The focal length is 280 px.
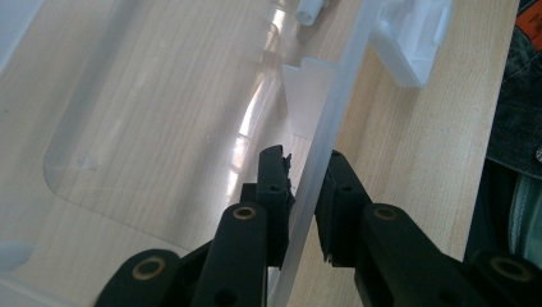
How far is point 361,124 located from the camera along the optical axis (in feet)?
0.602

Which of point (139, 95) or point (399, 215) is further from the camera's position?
point (139, 95)

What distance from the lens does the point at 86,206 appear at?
18.8cm

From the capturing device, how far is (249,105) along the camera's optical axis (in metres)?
0.190

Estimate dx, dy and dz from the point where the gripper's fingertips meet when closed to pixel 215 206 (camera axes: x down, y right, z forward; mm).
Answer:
(27, -46, 68)

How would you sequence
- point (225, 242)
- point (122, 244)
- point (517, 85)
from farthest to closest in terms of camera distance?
point (517, 85)
point (122, 244)
point (225, 242)

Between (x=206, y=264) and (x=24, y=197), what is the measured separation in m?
0.210

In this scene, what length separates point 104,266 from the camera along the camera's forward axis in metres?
0.180

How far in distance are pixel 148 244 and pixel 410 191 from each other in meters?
0.171

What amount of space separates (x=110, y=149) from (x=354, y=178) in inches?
6.98

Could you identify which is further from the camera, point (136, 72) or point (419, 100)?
point (136, 72)

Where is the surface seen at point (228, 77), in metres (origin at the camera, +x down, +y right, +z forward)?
(-0.054, -0.030, 0.195)

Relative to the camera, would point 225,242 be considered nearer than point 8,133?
Yes

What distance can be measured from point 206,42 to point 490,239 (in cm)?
27.1

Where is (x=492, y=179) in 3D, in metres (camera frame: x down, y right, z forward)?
(0.021, 0.179, 0.223)

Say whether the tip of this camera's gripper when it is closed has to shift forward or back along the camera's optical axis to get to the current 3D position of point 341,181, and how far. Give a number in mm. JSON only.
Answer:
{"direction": "back", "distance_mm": 33}

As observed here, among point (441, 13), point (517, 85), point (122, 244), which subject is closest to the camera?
point (441, 13)

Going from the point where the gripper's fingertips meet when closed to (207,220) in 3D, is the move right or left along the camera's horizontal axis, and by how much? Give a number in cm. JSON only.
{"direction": "left", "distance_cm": 5.1}

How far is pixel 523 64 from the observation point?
0.229 meters

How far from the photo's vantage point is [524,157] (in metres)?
0.206

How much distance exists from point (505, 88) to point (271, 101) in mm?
202

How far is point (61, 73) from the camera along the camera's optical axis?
8.08 inches

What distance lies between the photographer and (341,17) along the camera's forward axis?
195 millimetres

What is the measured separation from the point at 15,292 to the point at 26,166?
3.28 inches

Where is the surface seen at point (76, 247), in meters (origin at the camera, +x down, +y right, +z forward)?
(0.063, -0.130, 0.184)

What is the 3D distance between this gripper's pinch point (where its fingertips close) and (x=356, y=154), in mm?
81

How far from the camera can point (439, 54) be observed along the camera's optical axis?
18.6cm
